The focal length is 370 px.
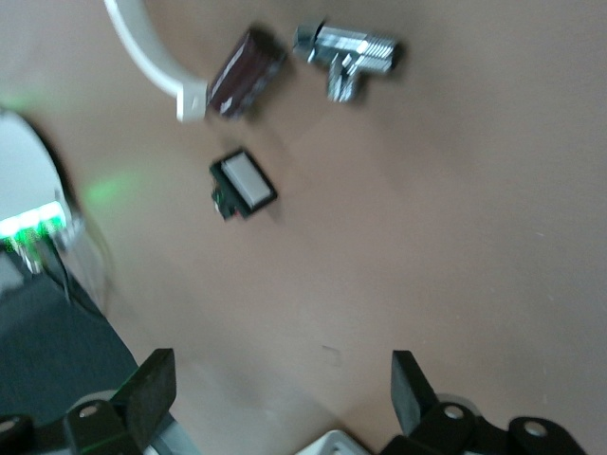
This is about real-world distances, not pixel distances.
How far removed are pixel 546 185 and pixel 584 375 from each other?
0.13m

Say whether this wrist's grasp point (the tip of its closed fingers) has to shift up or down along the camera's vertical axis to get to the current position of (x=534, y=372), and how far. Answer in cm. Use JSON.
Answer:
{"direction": "down", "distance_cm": 3.3}

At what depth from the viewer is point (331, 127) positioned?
0.25 m

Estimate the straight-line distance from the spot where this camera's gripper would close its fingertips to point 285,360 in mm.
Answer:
259

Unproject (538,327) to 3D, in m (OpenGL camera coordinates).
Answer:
(0.146, -0.061, -0.230)

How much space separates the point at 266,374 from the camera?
447 mm

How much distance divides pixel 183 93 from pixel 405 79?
16.4 cm

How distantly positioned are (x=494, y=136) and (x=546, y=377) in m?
0.17

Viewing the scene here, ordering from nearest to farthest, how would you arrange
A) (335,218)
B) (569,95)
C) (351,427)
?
1. (569,95)
2. (335,218)
3. (351,427)

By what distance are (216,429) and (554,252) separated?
610 millimetres

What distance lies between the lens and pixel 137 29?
285mm

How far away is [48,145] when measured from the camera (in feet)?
1.59

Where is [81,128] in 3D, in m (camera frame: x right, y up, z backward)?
(-0.260, 0.119, -0.421)

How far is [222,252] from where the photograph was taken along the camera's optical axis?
0.38 metres

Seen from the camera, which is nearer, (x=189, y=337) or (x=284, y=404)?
(x=284, y=404)

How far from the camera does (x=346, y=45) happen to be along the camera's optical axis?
198 millimetres

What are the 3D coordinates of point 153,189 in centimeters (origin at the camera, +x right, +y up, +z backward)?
(-16.6, 4.6, -39.6)

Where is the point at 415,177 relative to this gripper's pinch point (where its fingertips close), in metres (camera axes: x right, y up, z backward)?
(0.079, 0.096, -0.066)

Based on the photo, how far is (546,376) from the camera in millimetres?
243

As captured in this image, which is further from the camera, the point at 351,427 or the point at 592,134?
the point at 351,427

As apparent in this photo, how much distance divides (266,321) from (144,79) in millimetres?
262

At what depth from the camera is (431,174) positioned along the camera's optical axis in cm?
22.4

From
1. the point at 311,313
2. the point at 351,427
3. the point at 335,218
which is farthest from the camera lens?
the point at 351,427

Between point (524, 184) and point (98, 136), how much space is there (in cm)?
41.9

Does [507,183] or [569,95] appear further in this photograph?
[507,183]

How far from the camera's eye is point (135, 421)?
11.8 centimetres

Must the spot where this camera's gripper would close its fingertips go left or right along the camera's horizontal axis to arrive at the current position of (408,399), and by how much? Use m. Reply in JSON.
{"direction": "right", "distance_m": 0.045}
